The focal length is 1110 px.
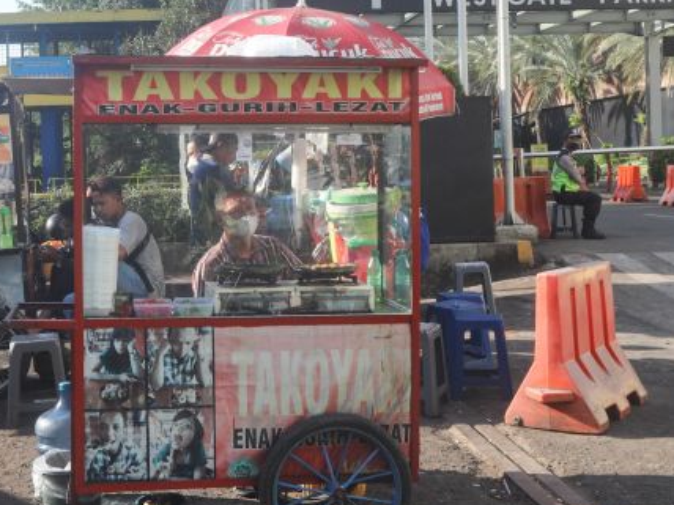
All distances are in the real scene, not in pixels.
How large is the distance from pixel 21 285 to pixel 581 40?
41789mm

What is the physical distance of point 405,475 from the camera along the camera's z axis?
4.99 m

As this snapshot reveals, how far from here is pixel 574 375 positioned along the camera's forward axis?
734 cm

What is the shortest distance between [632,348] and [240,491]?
518 centimetres

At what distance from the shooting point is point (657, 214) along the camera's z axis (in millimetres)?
21053

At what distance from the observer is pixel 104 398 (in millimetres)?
4941

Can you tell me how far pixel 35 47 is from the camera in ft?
151

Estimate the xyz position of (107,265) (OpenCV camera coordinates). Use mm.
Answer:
(-1052, 58, 5047)

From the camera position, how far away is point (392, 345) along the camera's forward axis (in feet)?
16.7

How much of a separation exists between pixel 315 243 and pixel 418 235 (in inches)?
33.2

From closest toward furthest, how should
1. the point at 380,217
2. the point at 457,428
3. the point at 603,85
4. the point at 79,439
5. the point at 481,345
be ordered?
the point at 79,439, the point at 380,217, the point at 457,428, the point at 481,345, the point at 603,85

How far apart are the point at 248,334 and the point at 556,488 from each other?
2138 mm

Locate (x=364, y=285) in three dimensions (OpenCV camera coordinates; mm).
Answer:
(132, 159, 5322)

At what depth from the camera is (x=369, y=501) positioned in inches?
201

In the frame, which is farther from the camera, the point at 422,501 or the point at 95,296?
the point at 422,501

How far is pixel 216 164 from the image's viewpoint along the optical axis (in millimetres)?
5740

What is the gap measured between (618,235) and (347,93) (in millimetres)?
12477

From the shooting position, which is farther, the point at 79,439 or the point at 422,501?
the point at 422,501

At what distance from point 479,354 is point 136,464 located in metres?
4.41

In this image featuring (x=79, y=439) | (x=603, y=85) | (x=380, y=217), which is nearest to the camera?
(x=79, y=439)

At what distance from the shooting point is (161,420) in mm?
4972

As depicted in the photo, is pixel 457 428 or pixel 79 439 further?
pixel 457 428

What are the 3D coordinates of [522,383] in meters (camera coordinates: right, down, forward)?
(1.37, 0.97, 8.22)
